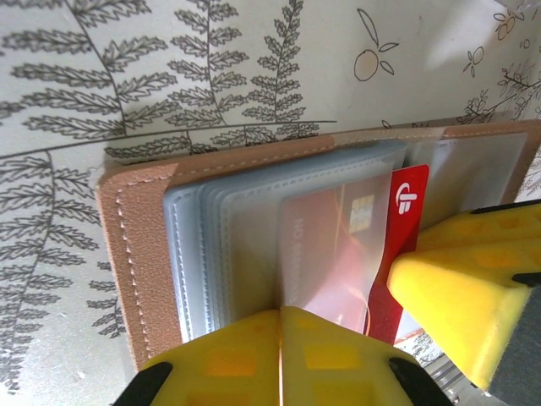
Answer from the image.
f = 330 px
depth to the card holder at [135, 254] - 0.069 m
straight-line distance the spot at [70, 230] to the card holder at [135, 254] - 0.013 m
camera-to-spot at [446, 194] distance - 0.125 m
which nearer the spot at [463, 149] or the spot at [148, 81] - the spot at [148, 81]
range to the spot at [351, 189] - 0.088 m
lens-to-spot at [519, 153] distance - 0.139 m
